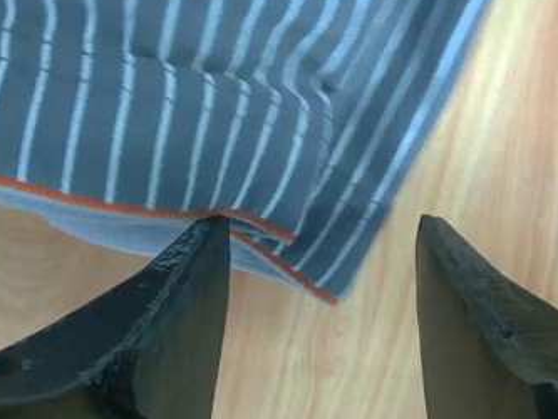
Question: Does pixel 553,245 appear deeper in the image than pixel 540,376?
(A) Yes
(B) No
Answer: A

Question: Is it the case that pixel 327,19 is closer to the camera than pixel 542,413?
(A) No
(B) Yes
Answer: A

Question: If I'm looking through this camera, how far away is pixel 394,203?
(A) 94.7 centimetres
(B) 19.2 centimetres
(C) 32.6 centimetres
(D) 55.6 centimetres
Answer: B

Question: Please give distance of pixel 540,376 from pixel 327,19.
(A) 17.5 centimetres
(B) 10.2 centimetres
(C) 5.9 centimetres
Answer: B

